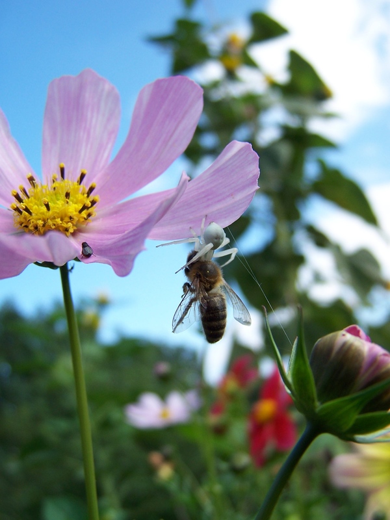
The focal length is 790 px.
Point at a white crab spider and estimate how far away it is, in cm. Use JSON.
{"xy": [207, 244], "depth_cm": 10.4}
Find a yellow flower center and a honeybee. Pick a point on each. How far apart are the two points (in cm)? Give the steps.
Yellow flower center: pixel (54, 205), depth ≈ 12.6 cm
Honeybee: pixel (207, 299), depth ≈ 11.8 cm
Difference across the image ≈ 2.9 cm
Depth difference = 12.6 − 11.8 = 0.8 cm
Distance = √(difference across the image² + depth difference²) = √(2.9² + 0.8²) = 3.0 cm
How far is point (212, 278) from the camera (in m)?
0.120
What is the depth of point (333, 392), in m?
0.099
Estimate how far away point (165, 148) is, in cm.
12.1
